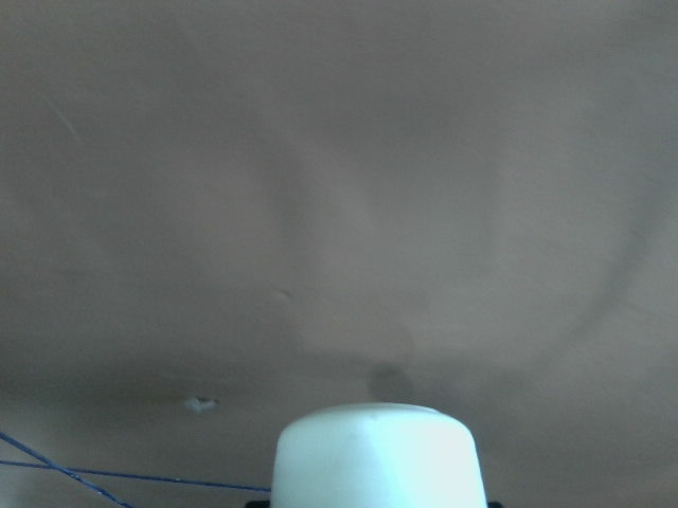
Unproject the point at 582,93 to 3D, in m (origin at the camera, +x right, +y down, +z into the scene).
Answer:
(0.040, -0.027, 0.081)

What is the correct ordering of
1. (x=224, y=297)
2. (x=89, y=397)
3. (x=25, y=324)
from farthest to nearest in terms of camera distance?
(x=89, y=397), (x=25, y=324), (x=224, y=297)

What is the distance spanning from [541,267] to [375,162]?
50 millimetres

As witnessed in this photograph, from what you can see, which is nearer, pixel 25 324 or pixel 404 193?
pixel 404 193

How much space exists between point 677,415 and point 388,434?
12.2cm

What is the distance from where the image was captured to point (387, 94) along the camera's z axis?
8.5cm

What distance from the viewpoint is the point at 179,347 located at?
17.2 centimetres

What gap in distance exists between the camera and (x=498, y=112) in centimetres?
8.5

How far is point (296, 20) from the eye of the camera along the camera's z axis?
0.076 meters

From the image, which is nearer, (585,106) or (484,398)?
(585,106)

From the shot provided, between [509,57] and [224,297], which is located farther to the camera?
[224,297]

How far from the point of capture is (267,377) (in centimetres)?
18.4

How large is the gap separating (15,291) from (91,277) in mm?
32

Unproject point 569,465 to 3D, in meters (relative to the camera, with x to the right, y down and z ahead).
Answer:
(0.106, 0.096, 0.227)

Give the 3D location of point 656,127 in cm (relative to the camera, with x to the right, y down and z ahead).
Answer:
(5.4, -2.2, 8.4)

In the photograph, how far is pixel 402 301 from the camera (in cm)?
13.5

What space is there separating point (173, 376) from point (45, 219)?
9.0 centimetres

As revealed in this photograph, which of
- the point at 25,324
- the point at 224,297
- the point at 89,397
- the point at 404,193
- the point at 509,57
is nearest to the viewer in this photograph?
the point at 509,57

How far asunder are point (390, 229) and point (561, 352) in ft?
0.244

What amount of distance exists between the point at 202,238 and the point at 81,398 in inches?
5.87

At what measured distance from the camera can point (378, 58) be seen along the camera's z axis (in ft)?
0.261

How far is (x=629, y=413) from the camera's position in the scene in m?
0.176

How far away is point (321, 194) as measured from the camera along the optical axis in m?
0.106
